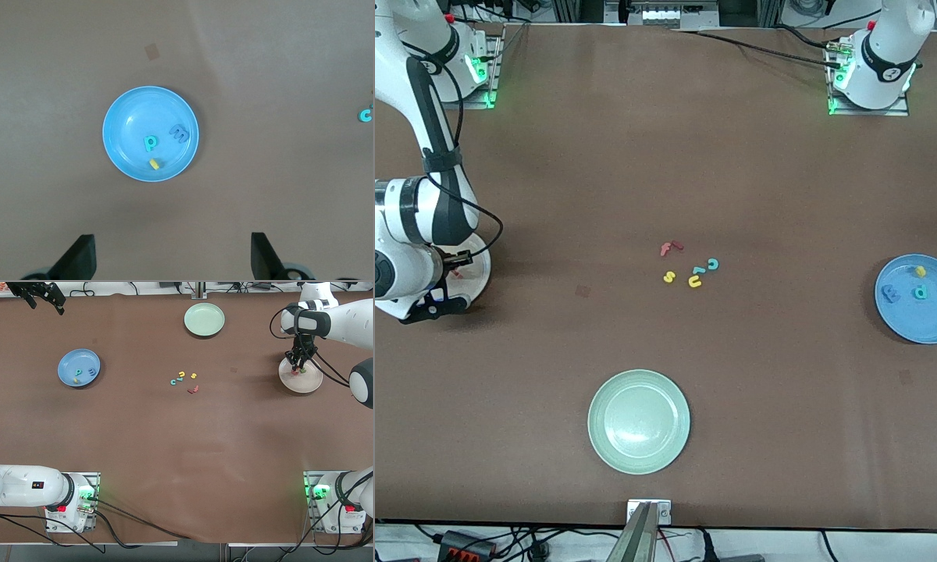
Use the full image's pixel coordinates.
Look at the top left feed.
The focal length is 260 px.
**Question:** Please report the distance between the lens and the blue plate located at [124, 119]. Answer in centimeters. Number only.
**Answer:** 55.5

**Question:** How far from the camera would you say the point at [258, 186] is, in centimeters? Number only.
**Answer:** 57.0

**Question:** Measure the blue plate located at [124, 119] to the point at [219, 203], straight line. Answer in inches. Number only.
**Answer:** 10.8

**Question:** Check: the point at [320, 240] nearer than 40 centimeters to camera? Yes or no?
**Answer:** no

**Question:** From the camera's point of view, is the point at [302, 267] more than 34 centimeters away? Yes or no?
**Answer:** yes

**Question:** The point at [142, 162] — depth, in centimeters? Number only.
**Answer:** 56.8

